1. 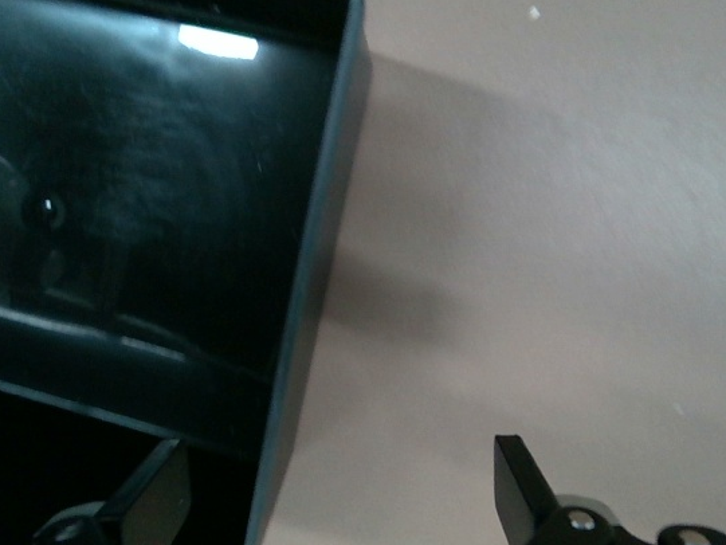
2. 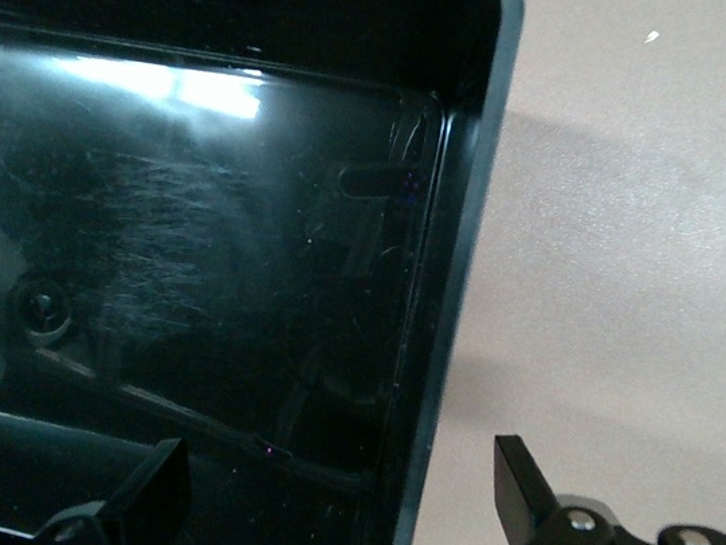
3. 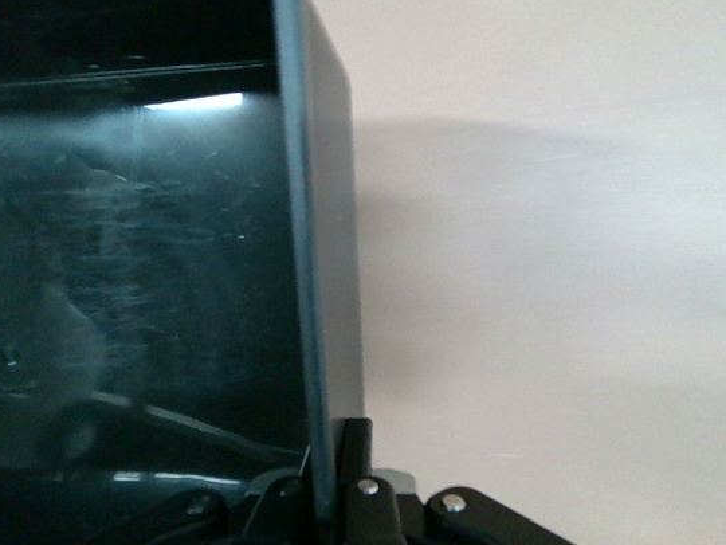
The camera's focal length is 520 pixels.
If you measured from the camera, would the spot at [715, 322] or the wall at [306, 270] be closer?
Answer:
wall at [306, 270]
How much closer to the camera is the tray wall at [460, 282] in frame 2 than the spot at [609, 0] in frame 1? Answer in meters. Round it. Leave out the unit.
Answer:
0.11
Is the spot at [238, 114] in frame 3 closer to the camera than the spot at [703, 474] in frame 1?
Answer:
Yes
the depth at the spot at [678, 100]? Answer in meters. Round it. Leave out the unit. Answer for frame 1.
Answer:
0.22
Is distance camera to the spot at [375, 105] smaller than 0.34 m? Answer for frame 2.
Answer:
Yes
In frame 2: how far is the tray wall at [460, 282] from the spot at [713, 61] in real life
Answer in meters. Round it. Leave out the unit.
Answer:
0.14
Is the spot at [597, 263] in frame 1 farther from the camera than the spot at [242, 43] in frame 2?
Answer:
Yes
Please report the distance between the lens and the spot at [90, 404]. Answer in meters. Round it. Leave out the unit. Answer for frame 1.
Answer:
0.29
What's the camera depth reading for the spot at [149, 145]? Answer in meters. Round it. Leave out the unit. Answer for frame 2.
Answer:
0.21
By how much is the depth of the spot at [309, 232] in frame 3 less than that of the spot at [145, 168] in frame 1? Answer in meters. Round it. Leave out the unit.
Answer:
0.16
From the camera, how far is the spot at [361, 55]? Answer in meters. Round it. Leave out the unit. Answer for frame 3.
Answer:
0.26
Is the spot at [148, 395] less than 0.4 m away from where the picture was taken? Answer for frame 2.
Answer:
Yes
